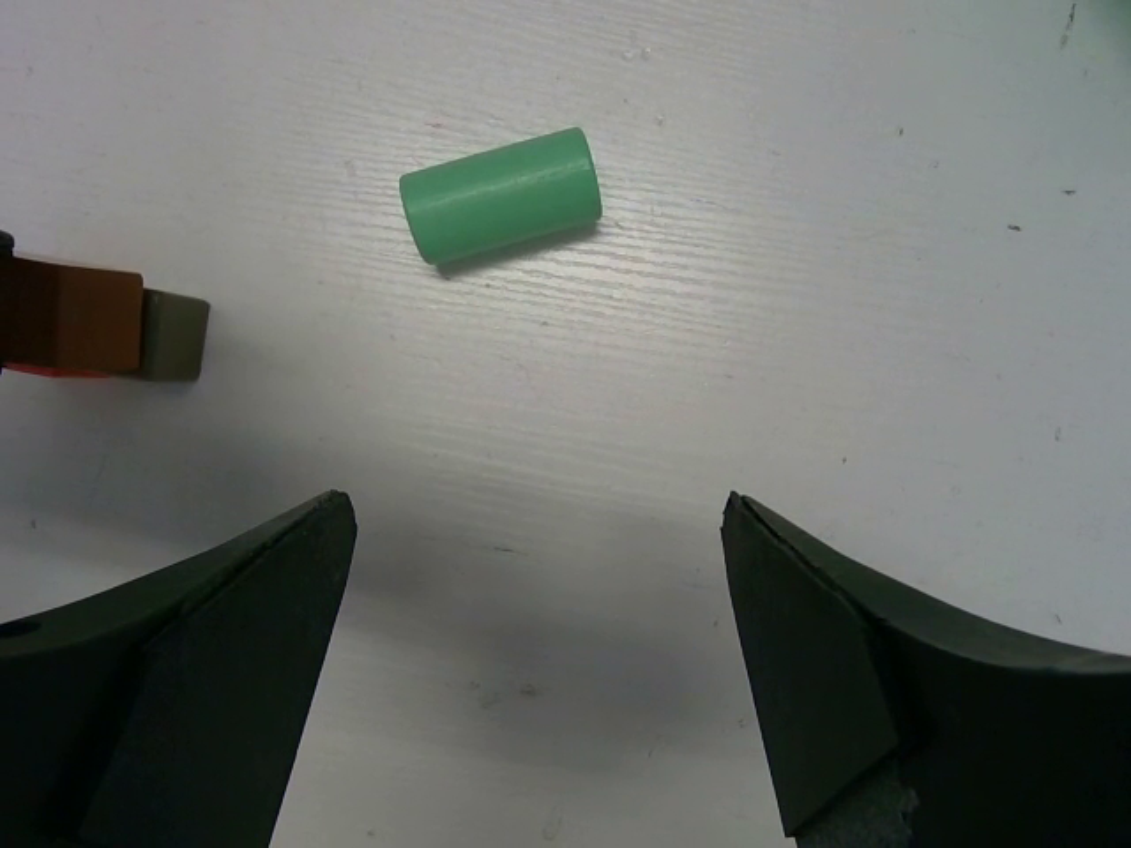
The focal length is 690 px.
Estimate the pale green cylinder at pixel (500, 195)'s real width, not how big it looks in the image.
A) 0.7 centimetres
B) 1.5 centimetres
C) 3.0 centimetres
C
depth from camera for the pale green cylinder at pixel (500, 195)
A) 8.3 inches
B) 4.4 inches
A
